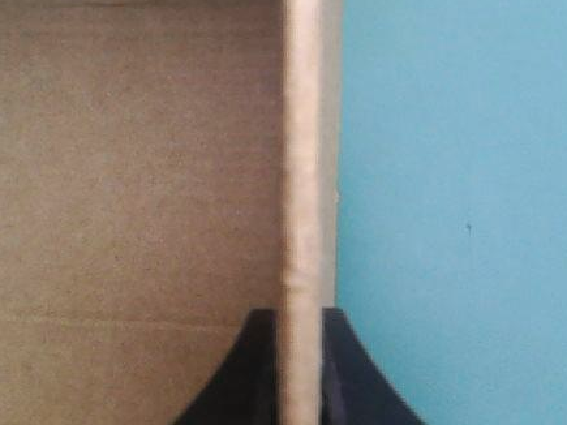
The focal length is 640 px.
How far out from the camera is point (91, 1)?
17.8 centimetres

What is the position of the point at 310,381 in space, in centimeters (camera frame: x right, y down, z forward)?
(0.4, 2.3, 9.0)

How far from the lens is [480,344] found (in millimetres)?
262

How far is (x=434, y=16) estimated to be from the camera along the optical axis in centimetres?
28.3

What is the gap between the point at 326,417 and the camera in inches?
3.38

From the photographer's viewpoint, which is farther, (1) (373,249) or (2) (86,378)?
(1) (373,249)

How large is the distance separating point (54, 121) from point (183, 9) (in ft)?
0.157

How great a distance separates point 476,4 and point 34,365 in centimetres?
22.8

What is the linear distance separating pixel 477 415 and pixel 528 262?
0.211 ft

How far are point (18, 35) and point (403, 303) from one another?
17.4 cm

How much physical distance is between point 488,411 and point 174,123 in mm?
170

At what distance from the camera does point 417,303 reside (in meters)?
0.267

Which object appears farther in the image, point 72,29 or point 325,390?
point 72,29

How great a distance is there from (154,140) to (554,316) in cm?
17.7

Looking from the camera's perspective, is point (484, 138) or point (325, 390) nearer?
point (325, 390)

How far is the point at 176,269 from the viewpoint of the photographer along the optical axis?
0.184 m

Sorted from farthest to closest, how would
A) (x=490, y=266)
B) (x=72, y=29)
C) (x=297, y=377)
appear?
(x=490, y=266), (x=72, y=29), (x=297, y=377)

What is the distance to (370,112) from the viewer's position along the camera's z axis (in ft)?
0.919

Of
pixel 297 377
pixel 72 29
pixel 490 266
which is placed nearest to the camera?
pixel 297 377

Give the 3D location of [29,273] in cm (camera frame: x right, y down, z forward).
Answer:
(-7.2, 1.7, 18.5)

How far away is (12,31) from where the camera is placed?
0.591ft

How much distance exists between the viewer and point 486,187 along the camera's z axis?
0.271 meters

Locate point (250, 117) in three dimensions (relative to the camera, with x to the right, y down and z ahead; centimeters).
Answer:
(-0.9, -2.7, 18.0)
